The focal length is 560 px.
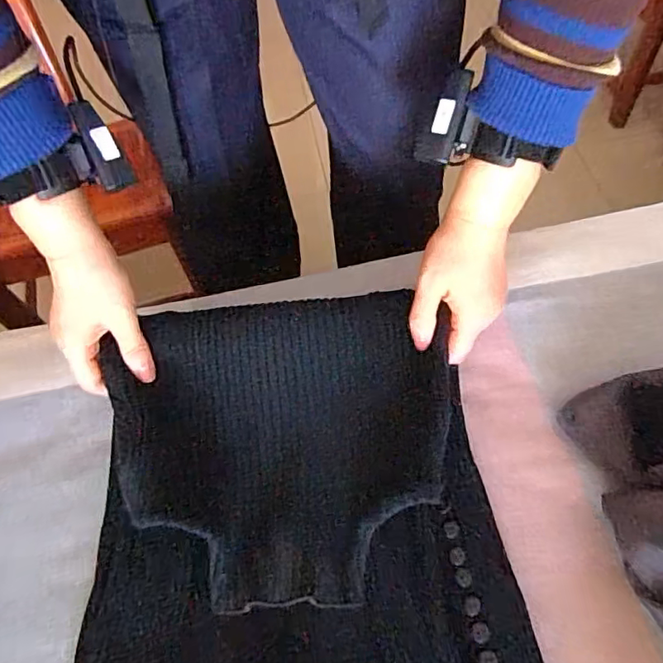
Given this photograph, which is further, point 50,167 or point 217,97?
point 217,97

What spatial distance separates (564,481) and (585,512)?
0.025m

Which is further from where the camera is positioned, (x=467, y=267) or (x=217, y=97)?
(x=217, y=97)

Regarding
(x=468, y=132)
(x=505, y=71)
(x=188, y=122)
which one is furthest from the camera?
(x=188, y=122)

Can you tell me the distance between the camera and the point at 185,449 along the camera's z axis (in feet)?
1.415

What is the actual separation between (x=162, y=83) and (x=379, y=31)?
0.199 meters

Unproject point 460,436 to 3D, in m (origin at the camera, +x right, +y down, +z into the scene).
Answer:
(0.099, 0.081, 0.429)

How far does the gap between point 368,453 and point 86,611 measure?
22.5 centimetres

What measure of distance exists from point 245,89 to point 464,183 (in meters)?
0.307

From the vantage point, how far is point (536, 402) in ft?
1.500

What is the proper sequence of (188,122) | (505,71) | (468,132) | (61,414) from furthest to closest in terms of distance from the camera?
(188,122) → (61,414) → (468,132) → (505,71)

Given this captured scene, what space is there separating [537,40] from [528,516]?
1.063 ft

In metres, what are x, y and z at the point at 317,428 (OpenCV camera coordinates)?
(-0.011, 0.075, 0.433)

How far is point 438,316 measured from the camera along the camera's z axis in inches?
17.52

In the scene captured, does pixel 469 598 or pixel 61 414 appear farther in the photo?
pixel 61 414

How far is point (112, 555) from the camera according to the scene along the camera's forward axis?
397mm

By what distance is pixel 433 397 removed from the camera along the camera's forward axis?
43.6cm

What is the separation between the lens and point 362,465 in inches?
16.64

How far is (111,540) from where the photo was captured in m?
0.403

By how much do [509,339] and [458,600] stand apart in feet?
0.720

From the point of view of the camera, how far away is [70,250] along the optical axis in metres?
0.419

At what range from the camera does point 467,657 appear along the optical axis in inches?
14.30

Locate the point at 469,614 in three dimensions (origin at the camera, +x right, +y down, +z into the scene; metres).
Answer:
(0.093, 0.191, 0.376)
